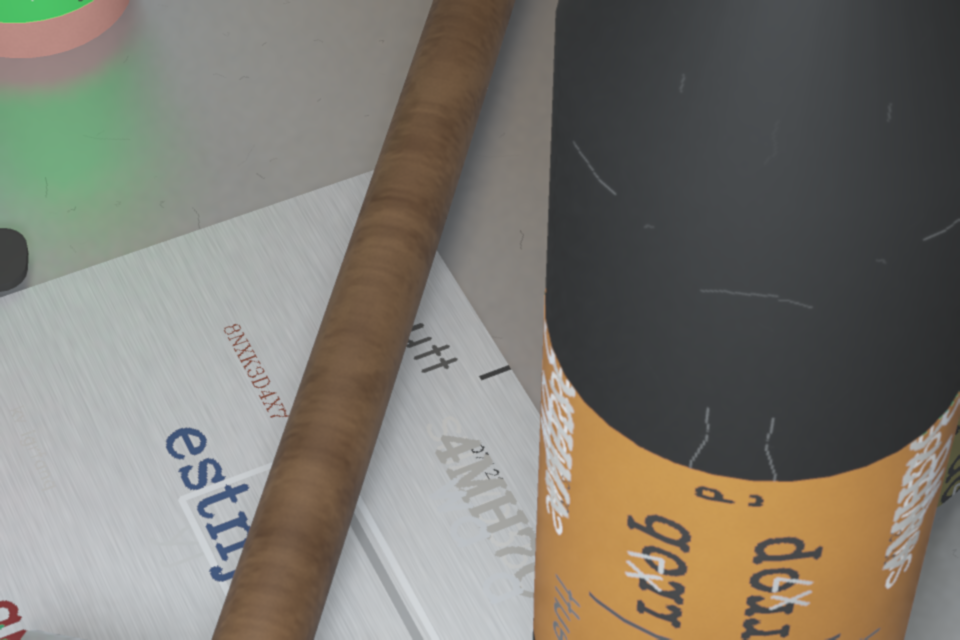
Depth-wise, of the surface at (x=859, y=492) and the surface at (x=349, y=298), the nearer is the surface at (x=859, y=492).
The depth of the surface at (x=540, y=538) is 0.555 meters.
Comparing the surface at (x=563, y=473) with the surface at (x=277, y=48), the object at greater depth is the surface at (x=277, y=48).
